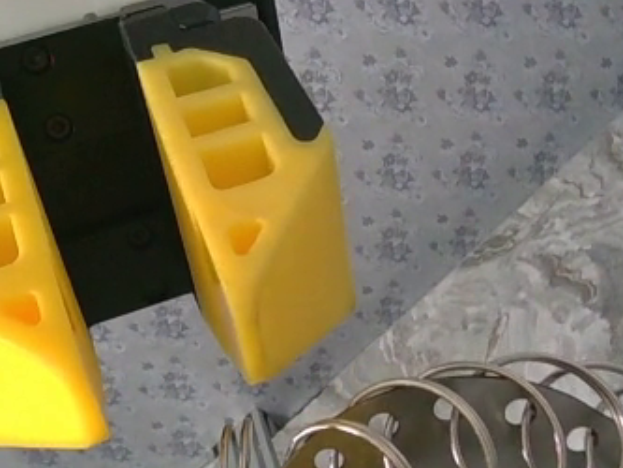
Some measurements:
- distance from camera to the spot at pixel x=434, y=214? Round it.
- 83 centimetres.
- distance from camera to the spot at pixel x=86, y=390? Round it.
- 9 centimetres.
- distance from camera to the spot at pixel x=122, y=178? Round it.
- 16 centimetres.
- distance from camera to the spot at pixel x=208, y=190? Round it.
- 11 centimetres.
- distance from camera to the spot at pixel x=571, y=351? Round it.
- 62 centimetres.
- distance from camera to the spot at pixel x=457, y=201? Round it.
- 83 centimetres.
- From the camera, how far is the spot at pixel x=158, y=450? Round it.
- 87 centimetres.
